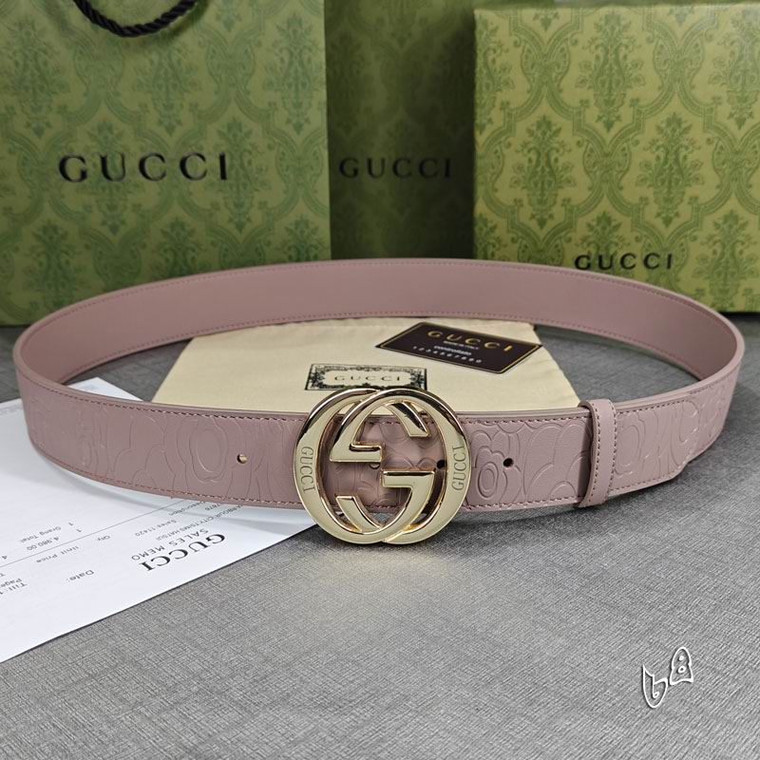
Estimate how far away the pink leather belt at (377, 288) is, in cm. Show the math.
Edges: (13, 362), (737, 384)
Physical span ≈ 37.0 cm
Span in the image = √((737 − 13)² + (384 − 362)²) = 724 px
Focal length ≈ 970 px
Distance = focal length × physical span ÷ span in the image = 970 × 37.0 ÷ 724 = 49.6 cm
